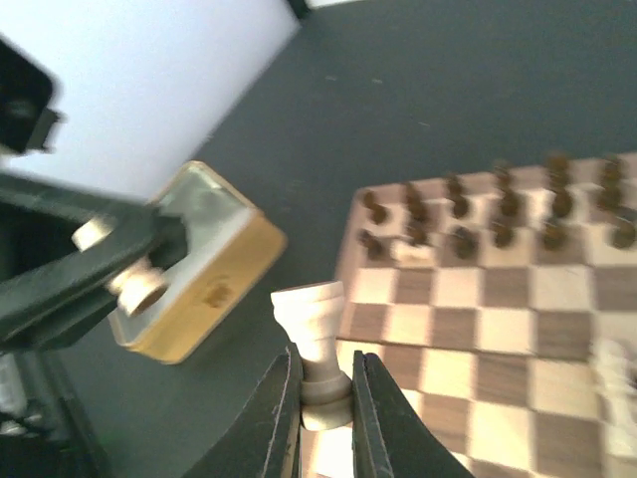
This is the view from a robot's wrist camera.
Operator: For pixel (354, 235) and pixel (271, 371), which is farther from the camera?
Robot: Pixel (354, 235).
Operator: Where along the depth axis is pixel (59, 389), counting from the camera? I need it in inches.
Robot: Approximately 18.4 in.
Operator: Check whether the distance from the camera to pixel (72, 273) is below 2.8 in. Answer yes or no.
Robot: No.
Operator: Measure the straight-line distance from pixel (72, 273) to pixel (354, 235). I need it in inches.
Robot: Approximately 9.3 in.
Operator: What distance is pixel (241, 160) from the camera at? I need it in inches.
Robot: Approximately 21.7 in.
